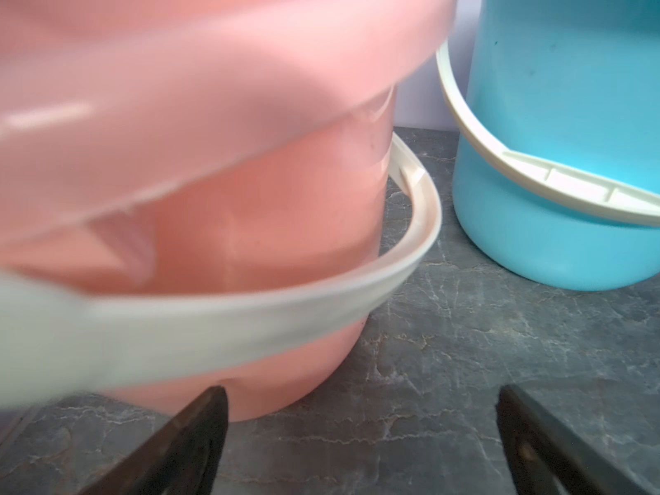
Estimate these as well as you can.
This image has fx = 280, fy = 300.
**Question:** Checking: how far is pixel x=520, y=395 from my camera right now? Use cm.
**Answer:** 7.5 cm

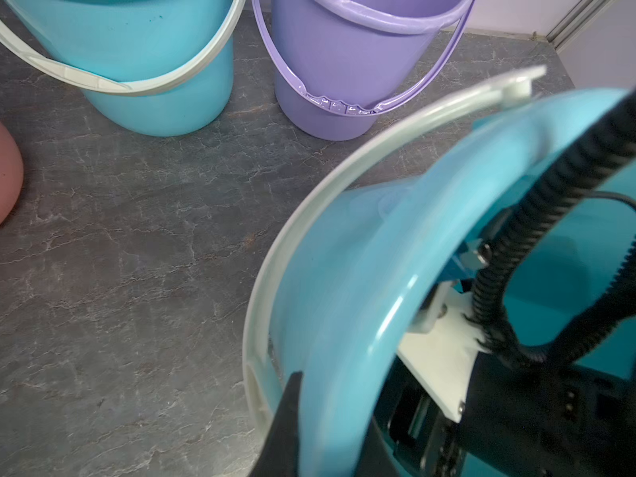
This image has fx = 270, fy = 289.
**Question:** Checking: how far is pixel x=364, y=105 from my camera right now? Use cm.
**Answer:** 30.4 cm

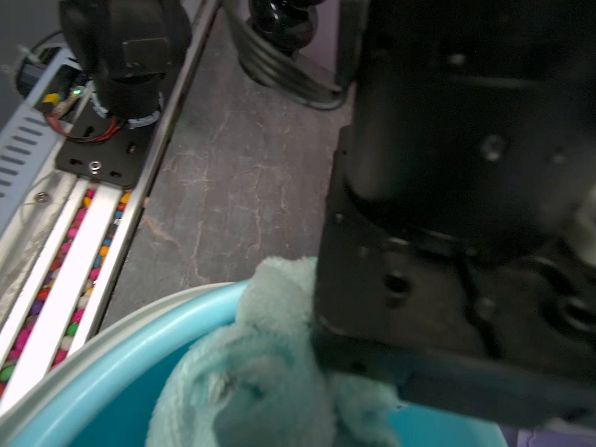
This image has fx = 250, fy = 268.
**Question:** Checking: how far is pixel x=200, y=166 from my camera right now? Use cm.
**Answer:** 31.0 cm

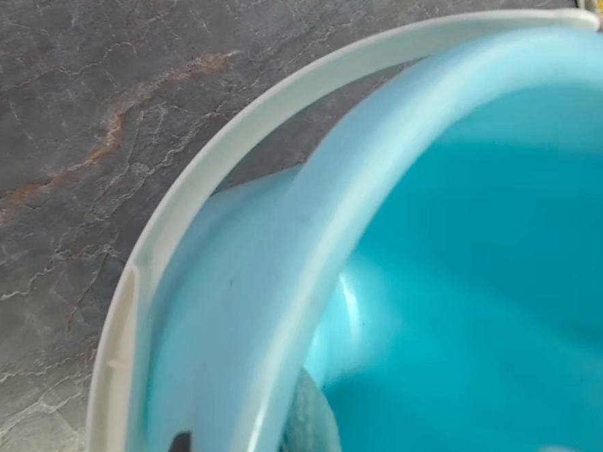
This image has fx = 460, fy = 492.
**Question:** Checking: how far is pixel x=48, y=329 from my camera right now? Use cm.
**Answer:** 22.6 cm

